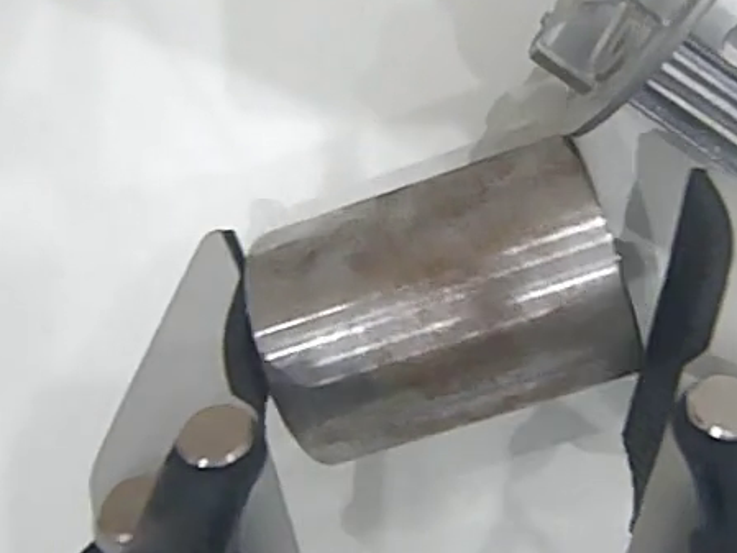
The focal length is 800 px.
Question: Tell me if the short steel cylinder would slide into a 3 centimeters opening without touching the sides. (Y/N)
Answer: N

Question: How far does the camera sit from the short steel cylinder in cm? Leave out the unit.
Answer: 10.4

